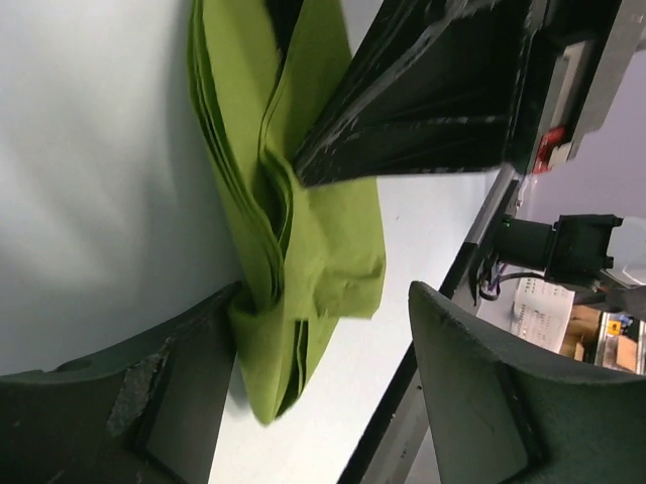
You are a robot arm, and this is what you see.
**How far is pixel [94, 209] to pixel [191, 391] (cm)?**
5.5 cm.

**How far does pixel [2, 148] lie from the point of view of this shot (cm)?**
8.6 cm.

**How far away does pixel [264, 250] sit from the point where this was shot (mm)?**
145 mm.

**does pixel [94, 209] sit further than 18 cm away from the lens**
No.

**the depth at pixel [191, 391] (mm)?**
100 mm.

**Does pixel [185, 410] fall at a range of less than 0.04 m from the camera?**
No.

